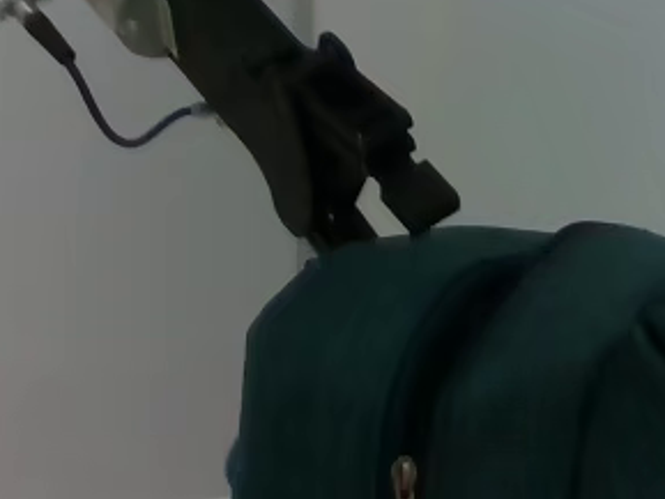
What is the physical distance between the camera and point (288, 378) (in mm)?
397

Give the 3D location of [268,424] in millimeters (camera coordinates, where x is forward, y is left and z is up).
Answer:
(399, 18, -49)

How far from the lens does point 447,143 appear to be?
3.341ft

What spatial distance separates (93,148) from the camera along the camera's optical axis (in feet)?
4.612

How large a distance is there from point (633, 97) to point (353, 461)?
1.518ft

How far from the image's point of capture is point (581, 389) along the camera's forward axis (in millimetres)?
369

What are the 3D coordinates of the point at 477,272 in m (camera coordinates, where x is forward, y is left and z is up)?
(0.404, -0.042, -0.007)

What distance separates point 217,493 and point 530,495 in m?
1.176

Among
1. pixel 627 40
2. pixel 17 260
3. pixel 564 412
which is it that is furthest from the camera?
pixel 17 260

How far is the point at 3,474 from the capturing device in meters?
1.485

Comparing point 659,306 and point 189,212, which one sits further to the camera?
point 189,212

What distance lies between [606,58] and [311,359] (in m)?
0.471

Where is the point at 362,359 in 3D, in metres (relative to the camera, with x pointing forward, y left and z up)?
(0.388, -0.008, -0.031)

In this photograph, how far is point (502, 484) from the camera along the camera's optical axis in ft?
1.217

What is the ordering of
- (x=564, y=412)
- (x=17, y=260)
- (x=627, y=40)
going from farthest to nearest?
(x=17, y=260), (x=627, y=40), (x=564, y=412)

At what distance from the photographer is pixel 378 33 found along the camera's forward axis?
3.584ft

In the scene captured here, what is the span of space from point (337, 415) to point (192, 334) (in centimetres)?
109.5

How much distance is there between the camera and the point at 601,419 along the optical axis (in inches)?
14.56

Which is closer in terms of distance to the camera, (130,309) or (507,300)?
(507,300)

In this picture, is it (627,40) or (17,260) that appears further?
(17,260)

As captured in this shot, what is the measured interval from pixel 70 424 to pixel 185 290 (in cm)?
17.9

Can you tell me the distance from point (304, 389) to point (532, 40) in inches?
21.33

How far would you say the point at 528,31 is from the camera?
2.926ft
